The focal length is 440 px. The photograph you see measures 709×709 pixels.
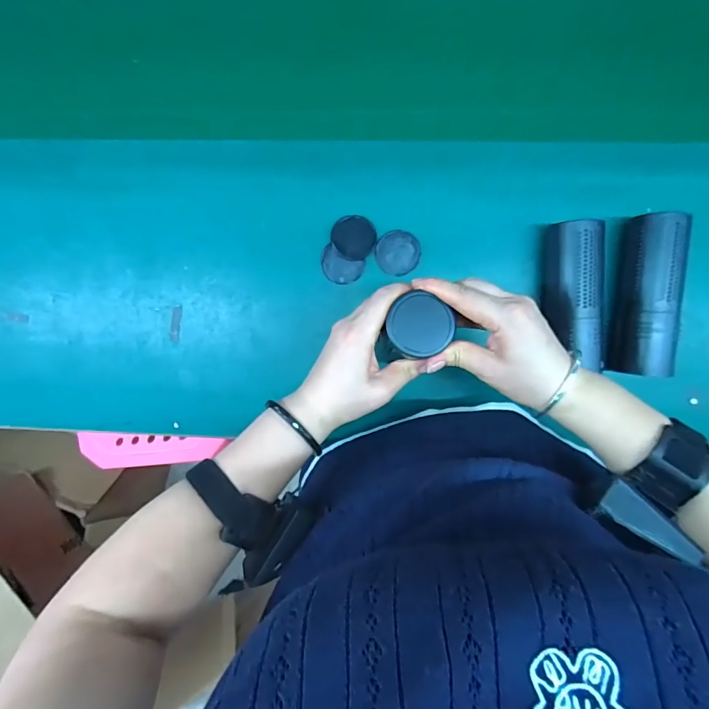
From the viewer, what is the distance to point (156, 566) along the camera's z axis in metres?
0.273

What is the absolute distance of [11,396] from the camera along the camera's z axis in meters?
0.553

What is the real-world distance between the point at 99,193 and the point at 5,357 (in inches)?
9.38

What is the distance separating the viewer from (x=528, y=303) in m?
0.316

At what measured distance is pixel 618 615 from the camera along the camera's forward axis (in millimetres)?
148

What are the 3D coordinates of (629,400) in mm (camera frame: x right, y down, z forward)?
(193, 32, 306)

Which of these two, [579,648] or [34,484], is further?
[34,484]

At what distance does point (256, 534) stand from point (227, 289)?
0.986 ft

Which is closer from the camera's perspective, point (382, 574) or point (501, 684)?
point (501, 684)

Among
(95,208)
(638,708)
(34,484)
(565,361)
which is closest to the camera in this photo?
(638,708)

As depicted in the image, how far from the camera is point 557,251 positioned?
456 mm

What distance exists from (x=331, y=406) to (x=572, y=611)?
0.222 m

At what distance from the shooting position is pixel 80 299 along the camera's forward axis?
1.742 feet

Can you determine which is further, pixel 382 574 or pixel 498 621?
pixel 382 574

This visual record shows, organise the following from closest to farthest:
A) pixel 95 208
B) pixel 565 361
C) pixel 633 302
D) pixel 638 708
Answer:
pixel 638 708 < pixel 565 361 < pixel 633 302 < pixel 95 208

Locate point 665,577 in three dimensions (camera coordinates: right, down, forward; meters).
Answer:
(0.113, 0.081, 0.159)

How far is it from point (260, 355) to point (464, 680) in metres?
0.419

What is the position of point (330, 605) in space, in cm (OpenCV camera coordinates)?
(-0.9, 9.1, 15.9)

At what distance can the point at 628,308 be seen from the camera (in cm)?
45.4

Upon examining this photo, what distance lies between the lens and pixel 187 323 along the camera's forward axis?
0.523 meters

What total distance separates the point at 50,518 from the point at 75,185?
768 millimetres

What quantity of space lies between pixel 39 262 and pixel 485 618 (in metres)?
0.608

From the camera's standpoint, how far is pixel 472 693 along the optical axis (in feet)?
0.443
